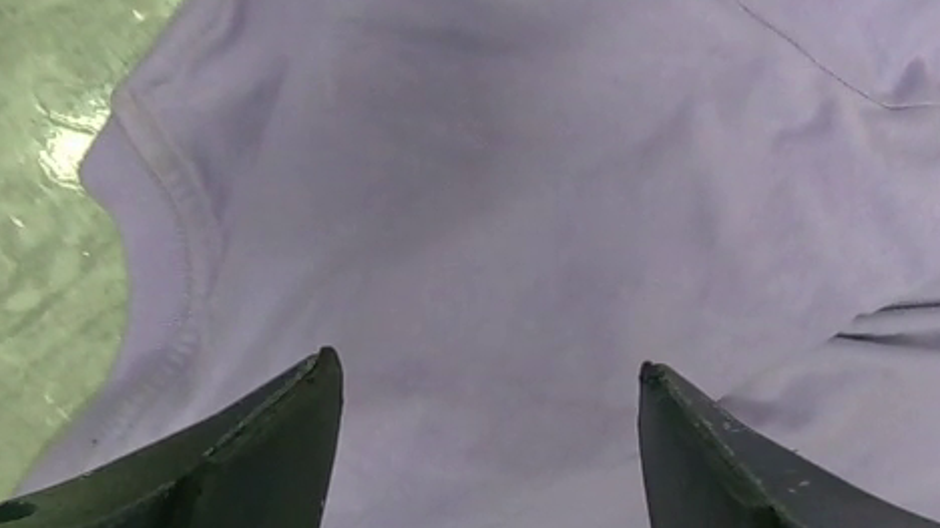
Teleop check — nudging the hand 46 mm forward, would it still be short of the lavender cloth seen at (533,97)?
Yes
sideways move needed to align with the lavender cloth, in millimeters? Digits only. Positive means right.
9
